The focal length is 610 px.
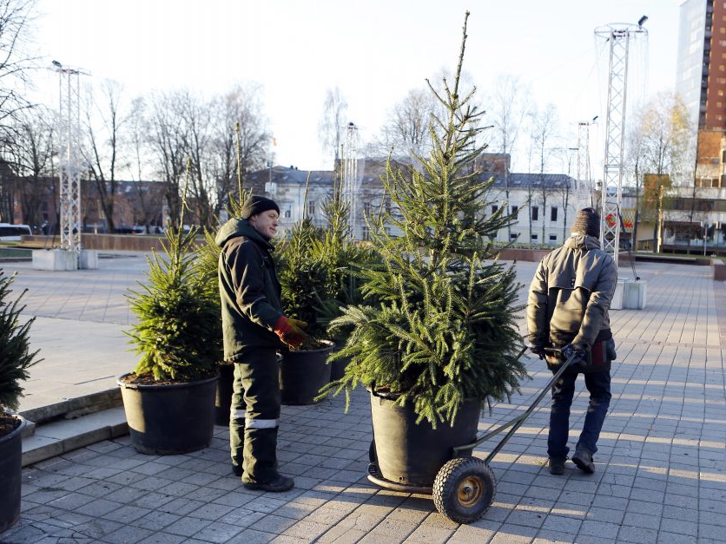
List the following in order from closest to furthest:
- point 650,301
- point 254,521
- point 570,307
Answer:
point 254,521 < point 570,307 < point 650,301

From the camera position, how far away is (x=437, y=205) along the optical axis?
4.13 metres

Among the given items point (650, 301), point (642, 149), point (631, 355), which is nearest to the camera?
point (631, 355)

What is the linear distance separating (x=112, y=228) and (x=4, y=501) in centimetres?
5529

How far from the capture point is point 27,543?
344 centimetres

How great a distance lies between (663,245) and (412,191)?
67.2m

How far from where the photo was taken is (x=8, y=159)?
1238 inches

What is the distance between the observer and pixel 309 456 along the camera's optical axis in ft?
16.4

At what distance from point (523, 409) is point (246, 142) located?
43.7 metres

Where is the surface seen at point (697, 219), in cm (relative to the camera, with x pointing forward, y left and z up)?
(5815, -3232, 504)

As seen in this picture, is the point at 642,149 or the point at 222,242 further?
the point at 642,149

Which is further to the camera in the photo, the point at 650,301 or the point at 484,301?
the point at 650,301

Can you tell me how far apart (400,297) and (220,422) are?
2473 mm

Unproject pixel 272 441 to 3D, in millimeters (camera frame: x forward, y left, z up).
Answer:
(4258, 631, -1178)

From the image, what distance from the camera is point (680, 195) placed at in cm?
5729

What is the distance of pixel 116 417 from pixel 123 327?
477cm

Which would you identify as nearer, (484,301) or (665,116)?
(484,301)

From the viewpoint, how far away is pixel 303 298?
670cm

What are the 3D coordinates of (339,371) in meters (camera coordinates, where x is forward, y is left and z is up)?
(7.25, 0.28, -1.18)

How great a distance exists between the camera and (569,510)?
398 cm

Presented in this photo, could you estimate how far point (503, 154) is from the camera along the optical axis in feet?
172

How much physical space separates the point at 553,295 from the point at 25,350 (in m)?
3.68

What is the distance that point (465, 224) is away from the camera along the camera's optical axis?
4.16m
